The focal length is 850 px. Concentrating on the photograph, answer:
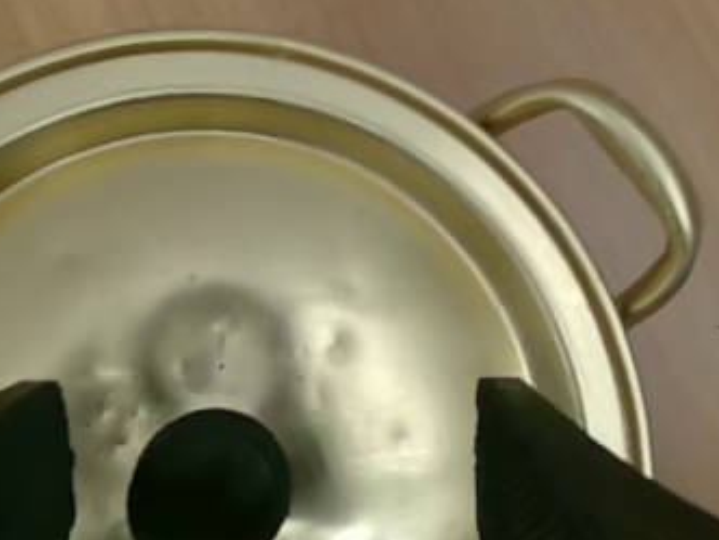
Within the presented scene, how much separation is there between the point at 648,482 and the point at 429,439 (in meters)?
0.083

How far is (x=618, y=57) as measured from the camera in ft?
0.863

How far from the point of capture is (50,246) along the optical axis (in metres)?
0.158

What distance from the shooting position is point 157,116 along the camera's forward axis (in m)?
0.163

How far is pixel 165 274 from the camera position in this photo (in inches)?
6.27

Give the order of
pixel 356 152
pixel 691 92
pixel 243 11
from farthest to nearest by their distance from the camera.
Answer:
pixel 691 92 > pixel 243 11 > pixel 356 152

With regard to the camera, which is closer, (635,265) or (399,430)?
(399,430)

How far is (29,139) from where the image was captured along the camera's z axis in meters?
0.156

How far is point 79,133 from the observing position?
0.160 meters

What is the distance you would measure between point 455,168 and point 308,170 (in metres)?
0.030

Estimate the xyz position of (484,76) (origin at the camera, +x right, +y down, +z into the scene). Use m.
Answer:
(0.038, -0.059, 0.254)

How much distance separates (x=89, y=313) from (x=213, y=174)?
35 millimetres

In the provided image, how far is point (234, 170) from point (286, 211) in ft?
0.043

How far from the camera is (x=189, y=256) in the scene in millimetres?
161

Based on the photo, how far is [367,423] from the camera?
0.161 metres

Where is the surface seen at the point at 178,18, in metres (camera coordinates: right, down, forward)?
(-0.053, -0.073, 0.240)

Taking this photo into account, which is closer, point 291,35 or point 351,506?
point 351,506

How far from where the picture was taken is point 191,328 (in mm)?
157

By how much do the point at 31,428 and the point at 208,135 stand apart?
0.241 feet

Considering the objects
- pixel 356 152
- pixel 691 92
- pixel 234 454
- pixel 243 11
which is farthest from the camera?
pixel 691 92

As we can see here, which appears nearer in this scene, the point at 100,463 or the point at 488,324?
the point at 100,463

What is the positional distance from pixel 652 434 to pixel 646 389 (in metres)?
0.013

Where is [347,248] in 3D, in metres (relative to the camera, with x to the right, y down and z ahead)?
(-0.002, -0.005, 0.167)
